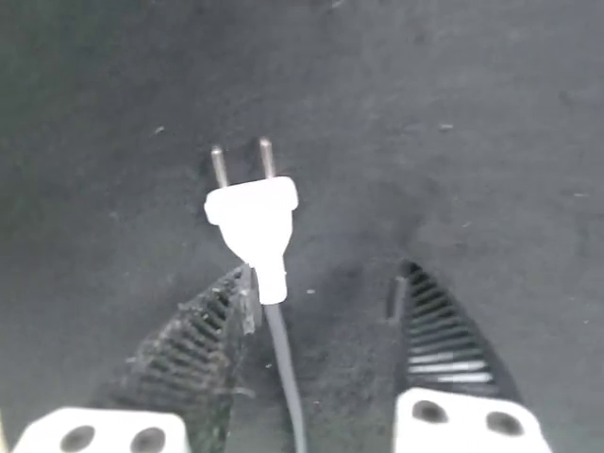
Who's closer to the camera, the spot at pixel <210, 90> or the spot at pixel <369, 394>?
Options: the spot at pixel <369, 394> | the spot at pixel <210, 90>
the spot at pixel <210, 90>
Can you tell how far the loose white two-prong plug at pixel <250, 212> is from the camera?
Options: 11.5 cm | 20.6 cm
11.5 cm
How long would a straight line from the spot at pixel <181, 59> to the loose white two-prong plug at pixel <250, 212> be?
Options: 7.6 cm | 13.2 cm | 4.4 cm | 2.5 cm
4.4 cm
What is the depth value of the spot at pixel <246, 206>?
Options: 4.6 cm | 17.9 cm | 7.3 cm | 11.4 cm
11.4 cm
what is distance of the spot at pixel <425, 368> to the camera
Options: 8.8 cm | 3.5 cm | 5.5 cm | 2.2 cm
8.8 cm
